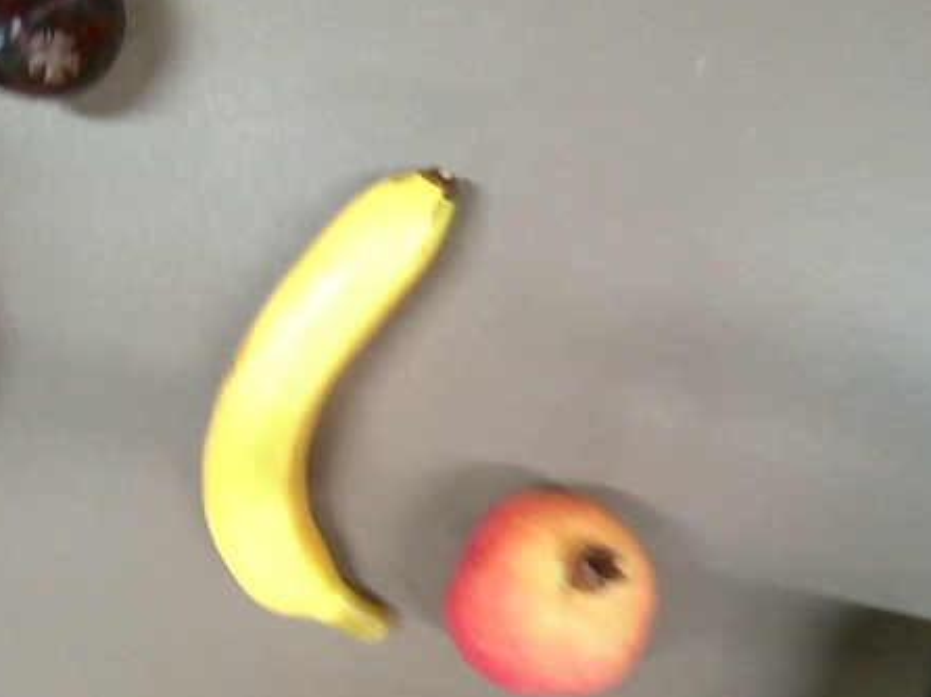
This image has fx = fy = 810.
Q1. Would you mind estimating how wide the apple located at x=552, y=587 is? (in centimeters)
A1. 7.4 cm

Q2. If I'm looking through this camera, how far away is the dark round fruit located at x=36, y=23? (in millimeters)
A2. Somewhere near 261 mm.

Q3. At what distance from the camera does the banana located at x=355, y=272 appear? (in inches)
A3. Estimated at 11.2 in.

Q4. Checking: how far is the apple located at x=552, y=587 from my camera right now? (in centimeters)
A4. 27.5 cm or so.

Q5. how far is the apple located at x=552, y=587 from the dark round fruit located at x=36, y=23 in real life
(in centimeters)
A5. Roughly 25.1 cm.

